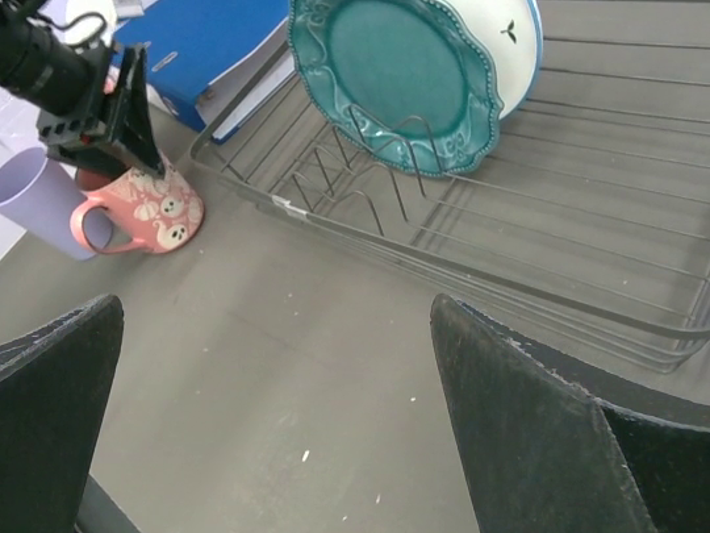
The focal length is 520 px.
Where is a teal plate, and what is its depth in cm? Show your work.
Location: (392, 67)
Edge pixels: (291, 2), (497, 136)
Size in the image = sqrt((497 - 291)^2 + (136 - 2)^2) = 246 px
True size ≈ 19.7 cm
Distance = focal length * true size / size in the image = 520 * 19.7 / 246 = 41.6 cm
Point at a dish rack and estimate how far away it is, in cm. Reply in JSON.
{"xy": [573, 237], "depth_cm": 39.7}
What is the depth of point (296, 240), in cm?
51.1
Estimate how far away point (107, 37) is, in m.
0.441
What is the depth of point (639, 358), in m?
0.331
